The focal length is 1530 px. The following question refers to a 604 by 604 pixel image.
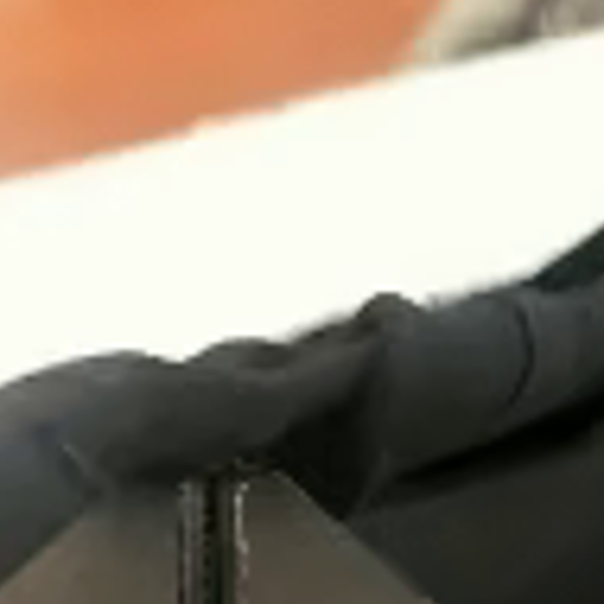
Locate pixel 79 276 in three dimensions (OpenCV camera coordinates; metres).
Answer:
(-0.143, -0.016, 0.979)

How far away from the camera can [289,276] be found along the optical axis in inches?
42.17

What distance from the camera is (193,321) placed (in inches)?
39.23

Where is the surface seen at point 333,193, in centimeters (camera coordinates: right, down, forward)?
(2.4, -8.2, 115.8)

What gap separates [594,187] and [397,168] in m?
0.203

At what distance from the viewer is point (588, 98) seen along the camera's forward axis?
1.430 meters

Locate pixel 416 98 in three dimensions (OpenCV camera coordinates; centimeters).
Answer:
(9.7, -17.4, 130.4)

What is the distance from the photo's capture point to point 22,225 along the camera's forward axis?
0.988 metres

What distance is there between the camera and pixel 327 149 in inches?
47.12

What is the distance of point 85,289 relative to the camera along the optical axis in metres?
0.974

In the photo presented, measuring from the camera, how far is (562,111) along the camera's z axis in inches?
54.82

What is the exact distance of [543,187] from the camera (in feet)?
4.229

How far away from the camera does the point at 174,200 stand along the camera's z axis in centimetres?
107.5
